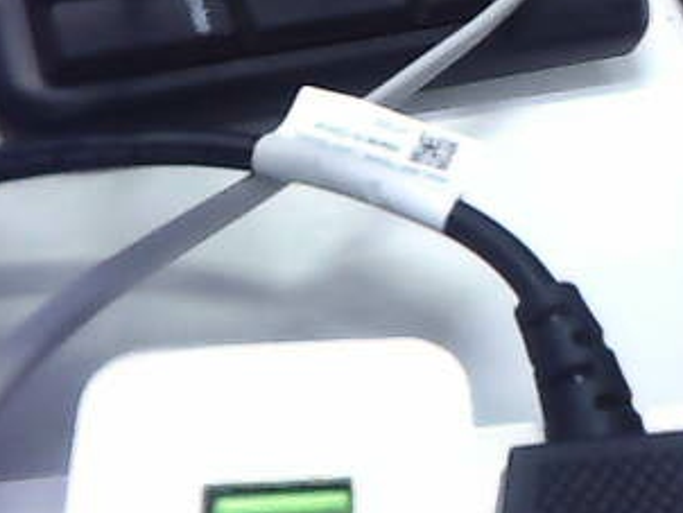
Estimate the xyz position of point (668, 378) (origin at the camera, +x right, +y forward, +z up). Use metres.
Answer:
(0.071, 0.221, -0.026)

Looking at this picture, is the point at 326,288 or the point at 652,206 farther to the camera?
the point at 652,206

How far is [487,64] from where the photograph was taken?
0.229 m

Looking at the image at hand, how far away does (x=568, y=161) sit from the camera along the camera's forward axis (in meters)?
0.239

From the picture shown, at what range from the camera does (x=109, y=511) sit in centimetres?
8.8

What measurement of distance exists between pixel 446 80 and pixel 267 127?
1.69 inches

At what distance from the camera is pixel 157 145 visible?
16.8cm

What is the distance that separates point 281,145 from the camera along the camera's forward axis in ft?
0.517

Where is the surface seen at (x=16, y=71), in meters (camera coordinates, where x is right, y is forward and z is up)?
(-0.063, 0.203, 0.036)

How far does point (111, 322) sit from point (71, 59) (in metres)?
0.052

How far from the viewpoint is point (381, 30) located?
0.218 meters

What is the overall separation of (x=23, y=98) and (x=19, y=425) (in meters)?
0.062

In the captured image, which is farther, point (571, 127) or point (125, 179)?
point (571, 127)

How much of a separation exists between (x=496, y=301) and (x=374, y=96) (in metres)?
0.051

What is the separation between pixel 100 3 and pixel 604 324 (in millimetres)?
126

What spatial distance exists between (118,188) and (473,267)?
3.02 inches

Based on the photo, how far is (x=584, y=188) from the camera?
9.31 inches

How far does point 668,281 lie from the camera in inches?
9.10

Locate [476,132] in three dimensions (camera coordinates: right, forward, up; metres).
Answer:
(0.031, 0.237, 0.029)

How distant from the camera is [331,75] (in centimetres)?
21.6
